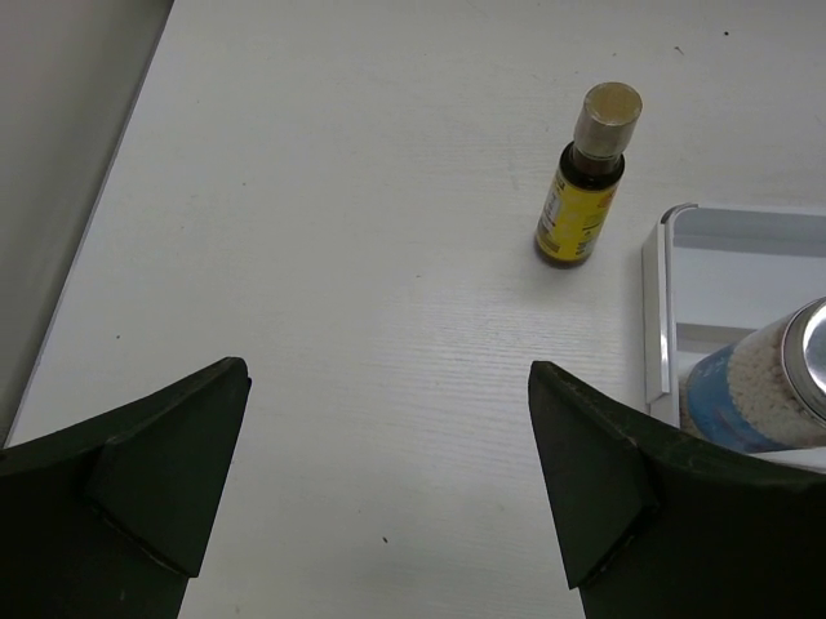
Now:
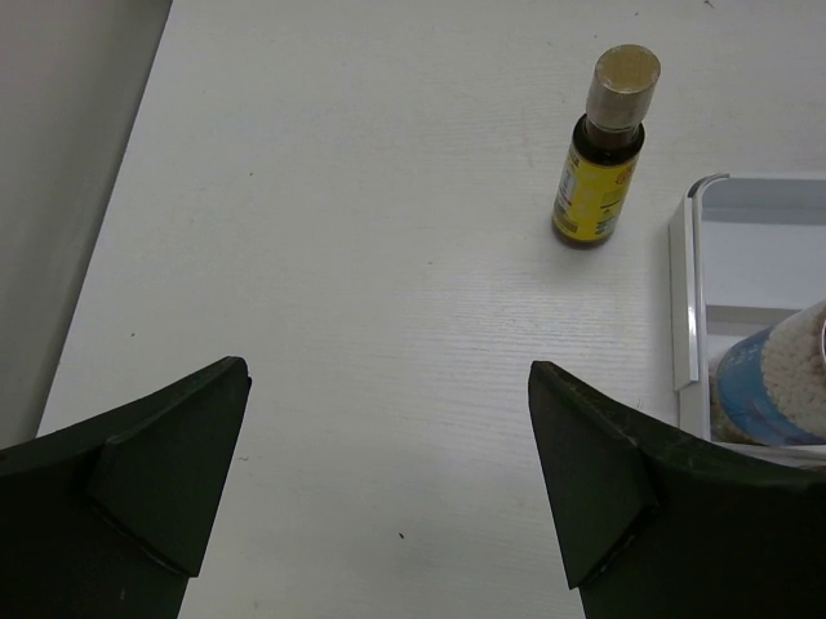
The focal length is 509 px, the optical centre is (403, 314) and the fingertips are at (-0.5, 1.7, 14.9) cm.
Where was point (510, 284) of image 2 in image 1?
[494, 299]
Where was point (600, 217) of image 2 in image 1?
[582, 238]
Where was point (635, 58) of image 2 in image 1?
[620, 94]
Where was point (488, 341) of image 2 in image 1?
[472, 352]
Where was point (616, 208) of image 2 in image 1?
[596, 230]
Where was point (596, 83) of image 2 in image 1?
[584, 115]
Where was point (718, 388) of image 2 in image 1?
[687, 400]
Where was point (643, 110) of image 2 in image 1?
[625, 141]
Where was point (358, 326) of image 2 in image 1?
[346, 335]
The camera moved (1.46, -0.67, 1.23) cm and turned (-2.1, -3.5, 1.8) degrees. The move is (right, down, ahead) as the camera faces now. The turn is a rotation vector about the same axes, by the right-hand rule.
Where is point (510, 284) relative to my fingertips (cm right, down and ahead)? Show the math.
Match in image 1: (494, 299)
Lens distortion: small
Corrected for the turn = (494, 299) rotated by (2.1, 3.5, -1.8) degrees = (526, 277)
Shift in x = 526 - 510 = 16 px
Pixels from centre = 526 - 403 = 123 px
Depth = (focal length · move right - pixels from centre · move ahead) / shift = (509 · 1.46 - 123 · 1.23) / 16 = (743.14 - 151.29) / 16 = 591.85 / 16 = 37.0 cm
Right of the camera = (x - centre x) · depth / focal length = (510 - 403) · 37.0 / 509 = 7.8 cm
Down from the camera = (y - centre y) · depth / focal length = (284 - 314) · 37.0 / 509 = -2.2 cm
From the fingertips = (right, down, depth) - fingertips = (7.8, -2.2, 37.0) - (-0.5, 1.7, 14.9) = (8.3, -3.9, 22.1) cm
Is that point where the fingertips would close? no
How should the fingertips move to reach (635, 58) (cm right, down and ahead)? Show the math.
Match in image 1: (620, 94)
Lens distortion: small
Corrected for the turn = (620, 94) rotated by (2.1, 3.5, -1.8) degrees = (654, 57)
Shift in x = 654 - 635 = 19 px
Pixels from centre = 654 - 403 = 251 px
Depth = (focal length · move right - pixels from centre · move ahead) / shift = (509 · 1.46 - 251 · 1.23) / 19 = (743.14 - 308.73) / 19 = 434.41 / 19 = 22.9 cm
Right of the camera ≈ 10.6 cm
Down from the camera ≈ -11.7 cm
From the fingertips = (right, down, depth) - fingertips = (10.6, -11.7, 22.9) - (-0.5, 1.7, 14.9) = (11.1, -13.4, 8.0) cm
Is that point where the fingertips would close? no
